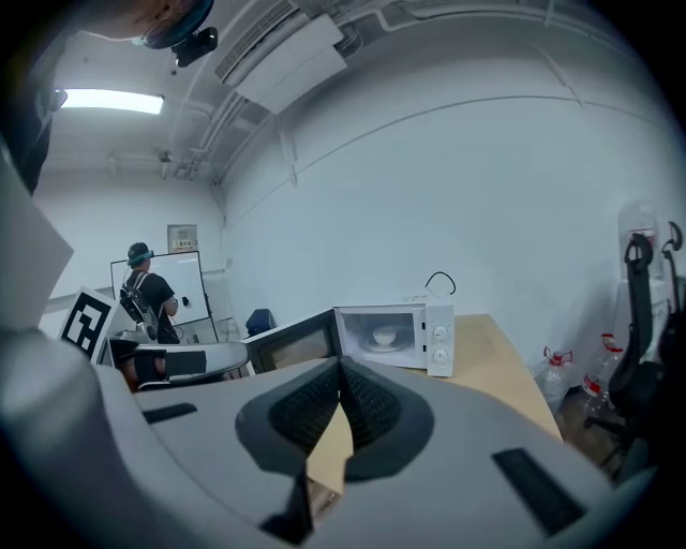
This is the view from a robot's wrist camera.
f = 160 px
Input: Where in the image do you see the bowl, and how far from the camera (in meters)?
Output: (385, 337), 0.6 metres
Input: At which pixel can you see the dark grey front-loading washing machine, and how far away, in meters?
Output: Dark grey front-loading washing machine not visible.
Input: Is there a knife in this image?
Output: No.
